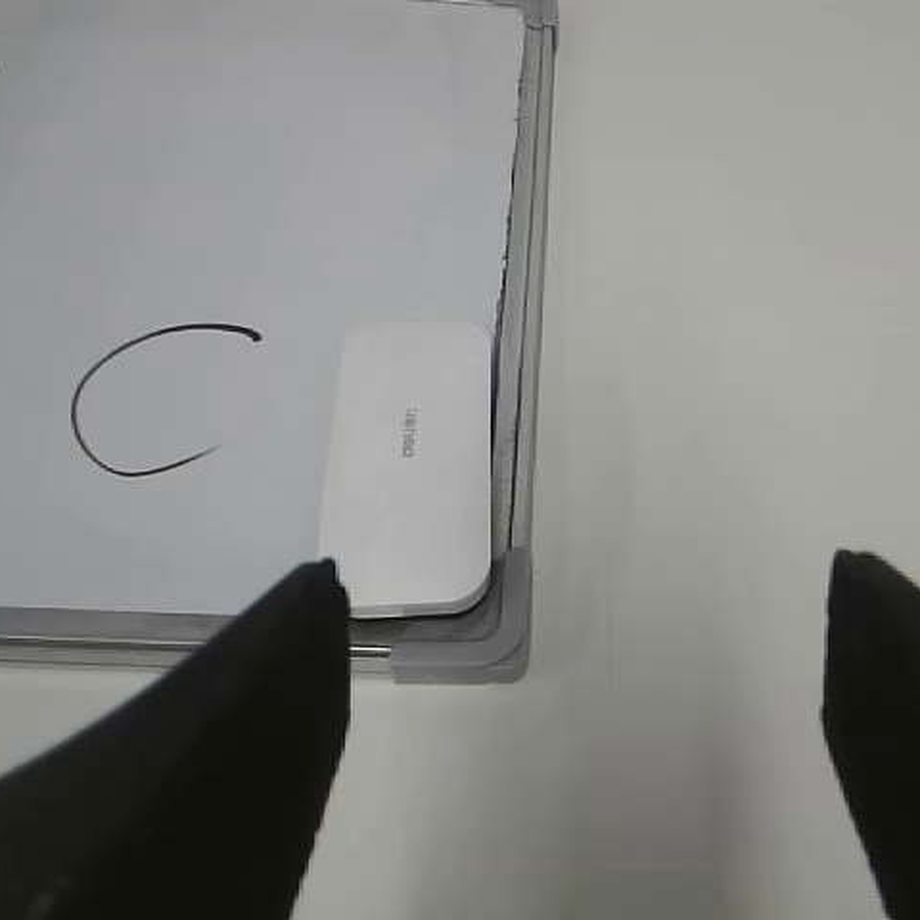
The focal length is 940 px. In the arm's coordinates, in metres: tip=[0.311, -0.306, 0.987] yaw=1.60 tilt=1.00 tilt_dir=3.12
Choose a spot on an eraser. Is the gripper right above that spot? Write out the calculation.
Eraser: at (409, 468)
Going straight down, the gripper lands at: (519, 877)
Offset right in the image ≈ -0.045 m
Offset up in the image ≈ 0.134 m
Image right, in the arm's axes = (cos(yaw), sin(yaw)) = (cos(1.60), sin(1.60)) = (-0.029, 1.000)
Image up, in the arm's axes = (-sin(yaw), cos(yaw)) = (-1.000, -0.029)
Move = offset right × image right + offset up × image up = -0.045 × (-0.029, 1.000) + 0.134 × (-1.000, -0.029) = (-0.133, -0.049) m
New position = tip + move = (0.311, -0.306) + (-0.133, -0.049) = (0.178, -0.355) m
Distance to move = √((-0.133)² + (-0.049)²) = 0.142 m
Lined up (within 0.02 m)? 0.142 ≥ 0.02, so no
